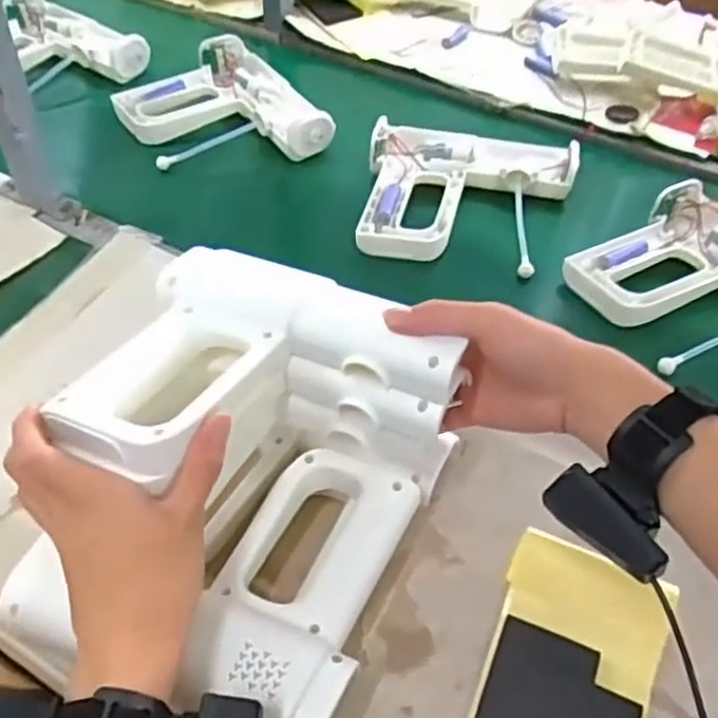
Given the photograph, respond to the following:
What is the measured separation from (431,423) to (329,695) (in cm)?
16.1

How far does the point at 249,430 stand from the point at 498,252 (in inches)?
13.73

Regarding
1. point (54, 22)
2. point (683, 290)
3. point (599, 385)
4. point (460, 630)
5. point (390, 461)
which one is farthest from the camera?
point (54, 22)

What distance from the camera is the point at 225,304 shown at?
1.566 ft

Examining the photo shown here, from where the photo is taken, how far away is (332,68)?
3.163ft

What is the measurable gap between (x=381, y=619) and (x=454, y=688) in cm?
6.2

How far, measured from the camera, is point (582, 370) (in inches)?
16.61

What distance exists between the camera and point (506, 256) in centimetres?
71.4

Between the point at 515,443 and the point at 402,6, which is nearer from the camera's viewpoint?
the point at 515,443

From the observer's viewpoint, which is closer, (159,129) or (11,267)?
(11,267)

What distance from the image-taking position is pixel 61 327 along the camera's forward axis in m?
0.628

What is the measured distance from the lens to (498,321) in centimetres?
43.0

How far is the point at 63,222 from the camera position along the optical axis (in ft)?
2.393

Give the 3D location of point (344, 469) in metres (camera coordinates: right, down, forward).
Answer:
(-0.010, 0.074, 0.493)

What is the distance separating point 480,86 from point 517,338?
567 millimetres

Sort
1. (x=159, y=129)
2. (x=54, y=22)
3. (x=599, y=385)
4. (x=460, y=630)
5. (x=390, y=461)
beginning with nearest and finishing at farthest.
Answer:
1. (x=599, y=385)
2. (x=460, y=630)
3. (x=390, y=461)
4. (x=159, y=129)
5. (x=54, y=22)

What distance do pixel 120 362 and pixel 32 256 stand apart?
12.40 inches

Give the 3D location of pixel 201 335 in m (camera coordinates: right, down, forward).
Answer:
(-0.100, -0.015, 0.464)

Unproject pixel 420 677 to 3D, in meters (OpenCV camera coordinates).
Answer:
(0.038, 0.197, 0.456)

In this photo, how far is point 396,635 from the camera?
0.473 metres

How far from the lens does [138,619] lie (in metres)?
0.367

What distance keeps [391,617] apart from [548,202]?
19.34 inches

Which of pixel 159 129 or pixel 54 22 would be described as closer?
pixel 159 129
